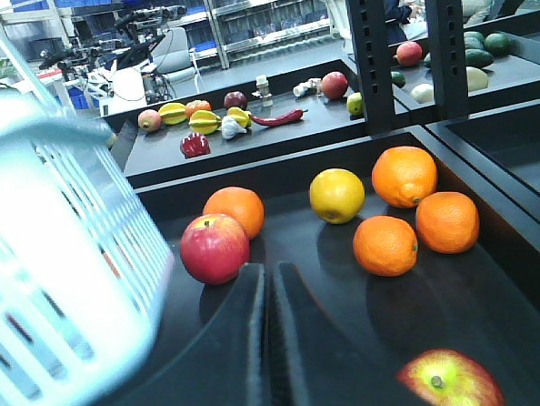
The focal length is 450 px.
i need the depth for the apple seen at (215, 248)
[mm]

592

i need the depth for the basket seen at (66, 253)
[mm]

268

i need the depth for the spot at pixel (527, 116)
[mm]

775

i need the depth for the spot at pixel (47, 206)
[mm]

257

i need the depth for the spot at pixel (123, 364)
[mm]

304

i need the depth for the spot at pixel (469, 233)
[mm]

536

